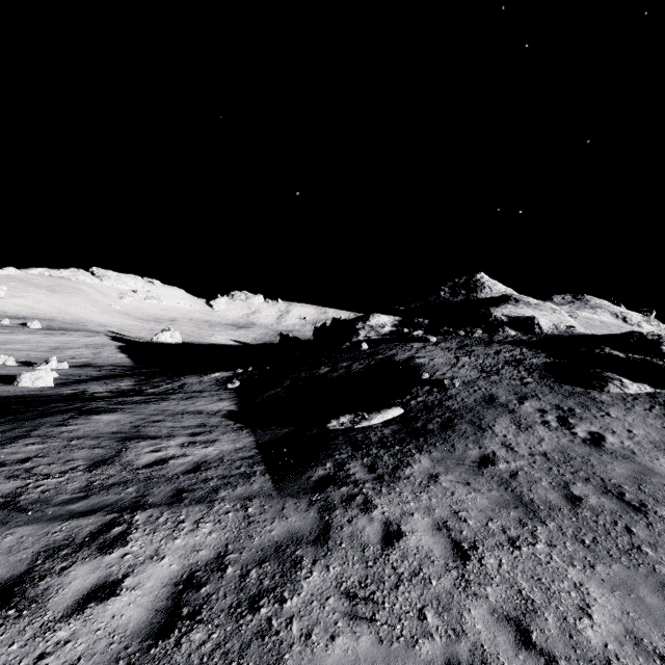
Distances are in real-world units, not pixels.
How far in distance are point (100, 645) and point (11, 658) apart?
805 millimetres

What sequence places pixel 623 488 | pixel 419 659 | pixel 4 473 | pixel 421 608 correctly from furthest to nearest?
pixel 623 488, pixel 4 473, pixel 421 608, pixel 419 659

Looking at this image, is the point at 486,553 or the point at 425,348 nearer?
the point at 486,553

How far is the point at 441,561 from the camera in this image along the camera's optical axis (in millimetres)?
4973

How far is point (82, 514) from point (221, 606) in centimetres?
318

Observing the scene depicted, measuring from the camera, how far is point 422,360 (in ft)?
66.4

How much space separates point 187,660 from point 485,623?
340 cm

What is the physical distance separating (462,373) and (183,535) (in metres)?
14.9

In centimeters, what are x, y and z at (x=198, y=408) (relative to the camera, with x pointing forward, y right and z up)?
(1469, -590, -337)

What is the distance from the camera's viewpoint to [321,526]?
18.5 ft

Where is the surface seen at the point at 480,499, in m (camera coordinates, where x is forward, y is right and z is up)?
(6.77, 3.01, -3.40)

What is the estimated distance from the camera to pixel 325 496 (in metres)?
6.55

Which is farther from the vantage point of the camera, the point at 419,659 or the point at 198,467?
the point at 198,467

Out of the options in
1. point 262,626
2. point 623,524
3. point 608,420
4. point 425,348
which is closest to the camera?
point 262,626

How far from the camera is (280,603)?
4.14 meters

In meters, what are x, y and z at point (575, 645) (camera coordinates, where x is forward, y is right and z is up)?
(3.79, 2.76, -3.57)

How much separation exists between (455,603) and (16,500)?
7470 mm

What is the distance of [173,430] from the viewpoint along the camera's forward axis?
1071 cm

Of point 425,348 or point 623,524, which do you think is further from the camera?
point 425,348

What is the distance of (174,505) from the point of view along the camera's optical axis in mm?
5980

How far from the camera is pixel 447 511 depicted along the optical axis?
20.6 ft

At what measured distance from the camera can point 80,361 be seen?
37.8m

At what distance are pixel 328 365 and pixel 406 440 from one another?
476 inches
